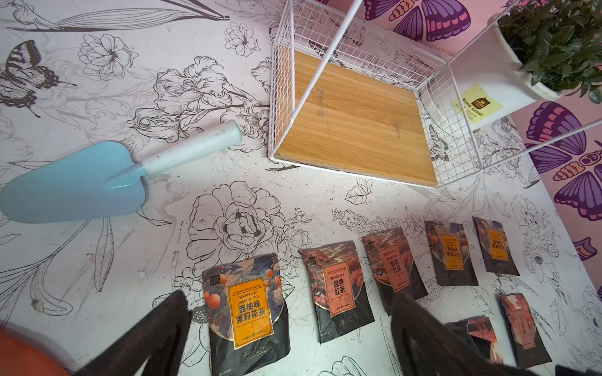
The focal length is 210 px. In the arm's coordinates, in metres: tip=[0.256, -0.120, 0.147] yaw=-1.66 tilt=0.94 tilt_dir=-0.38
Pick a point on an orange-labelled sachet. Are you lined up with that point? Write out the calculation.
Orange-labelled sachet: pixel (250, 312)
Going straight down, the gripper lands at: (243, 293)
Gap right in the image ≈ 0.007 m
Gap up in the image ≈ -0.015 m
Image right, in the arm's axes = (cos(yaw), sin(yaw)) = (cos(-1.66), sin(-1.66)) = (-0.089, -0.996)
Image up, in the arm's axes = (-sin(yaw), cos(yaw)) = (0.996, -0.089)
Move = gap right × image right + gap up × image up = 0.007 × (-0.089, -0.996) + (-0.015) × (0.996, -0.089) = (-0.016, -0.006) m
New position = tip + move = (0.256, -0.120) + (-0.016, -0.006) = (0.240, -0.126) m
Length of the move = √((-0.016)² + (-0.006)²) = 0.017 m
Lined up (within 0.02 m)? 0.017 < 0.02, so yes
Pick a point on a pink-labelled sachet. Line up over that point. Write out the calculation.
Pink-labelled sachet: pixel (338, 289)
Going straight down, the gripper lands at: (243, 293)
Gap right in the image ≈ 0.109 m
Gap up in the image ≈ 0.002 m
Image right, in the arm's axes = (cos(yaw), sin(yaw)) = (cos(-1.66), sin(-1.66)) = (-0.089, -0.996)
Image up, in the arm's axes = (-sin(yaw), cos(yaw)) = (0.996, -0.089)
Move = gap right × image right + gap up × image up = 0.109 × (-0.089, -0.996) + 0.002 × (0.996, -0.089) = (-0.008, -0.109) m
New position = tip + move = (0.256, -0.120) + (-0.008, -0.109) = (0.248, -0.229) m
Length of the move = √((-0.008)² + (-0.109)²) = 0.109 m
Lined up to begin with (within 0.02 m)? 0.109 ≥ 0.02, so no
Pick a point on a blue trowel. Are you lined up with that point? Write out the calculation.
Blue trowel: pixel (75, 181)
Going straight down, the gripper lands at: (243, 293)
Gap right in the image ≈ -0.156 m
Gap up in the image ≈ 0.087 m
Image right, in the arm's axes = (cos(yaw), sin(yaw)) = (cos(-1.66), sin(-1.66)) = (-0.089, -0.996)
Image up, in the arm's axes = (-sin(yaw), cos(yaw)) = (0.996, -0.089)
Move = gap right × image right + gap up × image up = -0.156 × (-0.089, -0.996) + 0.087 × (0.996, -0.089) = (0.101, 0.148) m
New position = tip + move = (0.256, -0.120) + (0.101, 0.148) = (0.357, 0.028) m
Length of the move = √(0.101² + 0.148²) = 0.179 m
Lined up (within 0.02 m)? 0.179 ≥ 0.02, so no
